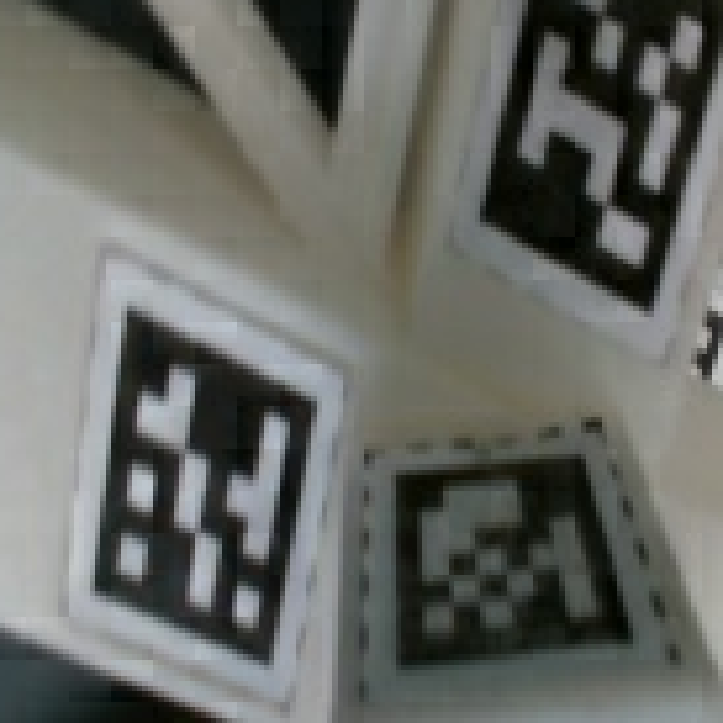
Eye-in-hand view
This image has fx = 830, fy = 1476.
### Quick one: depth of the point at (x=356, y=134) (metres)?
About 0.090 metres

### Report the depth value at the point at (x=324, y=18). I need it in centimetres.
About 17.1 centimetres

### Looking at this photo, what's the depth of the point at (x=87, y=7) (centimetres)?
About 17.4 centimetres

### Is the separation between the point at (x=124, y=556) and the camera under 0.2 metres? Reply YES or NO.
YES

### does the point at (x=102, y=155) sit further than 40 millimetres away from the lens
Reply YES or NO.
YES

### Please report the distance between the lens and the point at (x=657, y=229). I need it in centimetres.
About 8.6 centimetres

